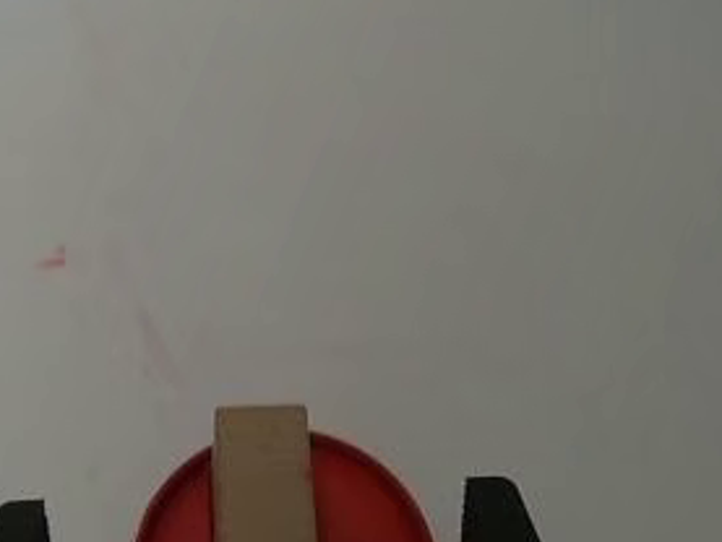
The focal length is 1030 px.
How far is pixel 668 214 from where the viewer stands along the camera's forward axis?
298mm

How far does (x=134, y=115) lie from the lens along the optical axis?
0.947ft

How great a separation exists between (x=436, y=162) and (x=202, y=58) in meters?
0.08

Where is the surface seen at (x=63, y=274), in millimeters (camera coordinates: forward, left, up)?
(260, 77, -1)

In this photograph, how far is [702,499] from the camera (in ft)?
0.84

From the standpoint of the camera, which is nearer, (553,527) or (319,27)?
(553,527)

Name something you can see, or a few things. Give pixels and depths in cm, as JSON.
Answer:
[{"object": "stamp", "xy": [269, 538], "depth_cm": 20.6}]

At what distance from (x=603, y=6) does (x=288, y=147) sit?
119mm

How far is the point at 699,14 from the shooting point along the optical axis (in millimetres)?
340

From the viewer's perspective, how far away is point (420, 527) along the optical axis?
231mm

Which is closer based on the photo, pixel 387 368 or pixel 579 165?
pixel 387 368

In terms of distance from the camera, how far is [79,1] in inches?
12.10

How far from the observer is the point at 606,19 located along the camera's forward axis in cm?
33.4

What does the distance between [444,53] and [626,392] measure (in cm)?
11.6

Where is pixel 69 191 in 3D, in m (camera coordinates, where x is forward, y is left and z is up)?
(0.273, 0.080, 0.022)

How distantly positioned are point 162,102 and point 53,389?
0.09 meters

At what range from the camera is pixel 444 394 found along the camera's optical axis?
0.26 m
